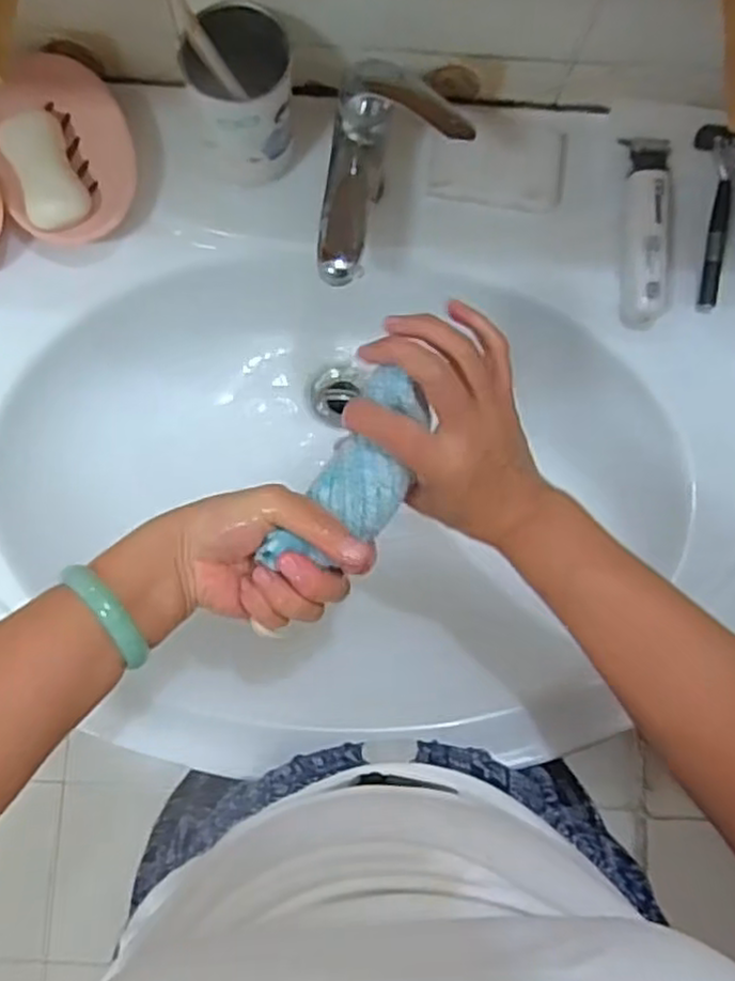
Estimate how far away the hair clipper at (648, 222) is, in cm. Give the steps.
Edge pixels: (647, 138), (643, 329)
True size ≈ 15.2 cm
Apparent size = √((647 − 643)² + (329 − 138)²) = 191 px
Focal length ≈ 760 px
Depth = focal length × true size ÷ apparent size = 760 × 15.2 ÷ 191 = 60.5 cm
